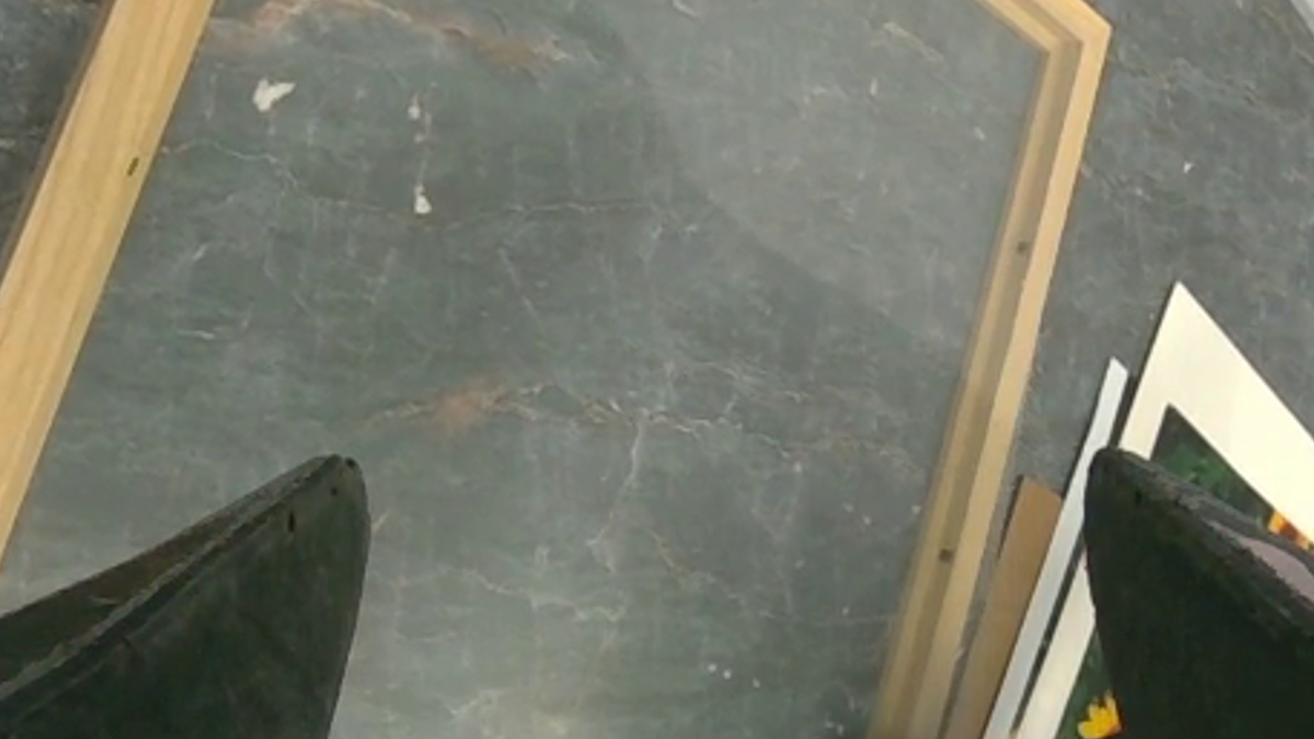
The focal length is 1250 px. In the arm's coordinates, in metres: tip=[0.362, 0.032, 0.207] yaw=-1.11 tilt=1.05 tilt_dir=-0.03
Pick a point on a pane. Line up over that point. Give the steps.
Pane: pixel (559, 248)
Spot straight below the gripper: (214, 404)
Error right in the picture ≈ 0.097 m
Error up in the picture ≈ 0.040 m
Picture right, in the arm's axes = (cos(yaw), sin(yaw)) = (cos(-1.11), sin(-1.11)) = (0.445, -0.896)
Picture up, in the arm's axes = (-sin(yaw), cos(yaw)) = (0.896, 0.445)
Move = error right · picture right + error up · picture up = 0.097 · (0.445, -0.896) + 0.040 · (0.896, 0.445) = (0.079, -0.069) m
Goal = tip + move = (0.362, 0.032) + (0.079, -0.069) = (0.441, -0.037) m
Distance to move = √(0.079² + (-0.069)²) = 0.105 m
Already lined up (within 0.02 m)? 0.105 ≥ 0.02, so no
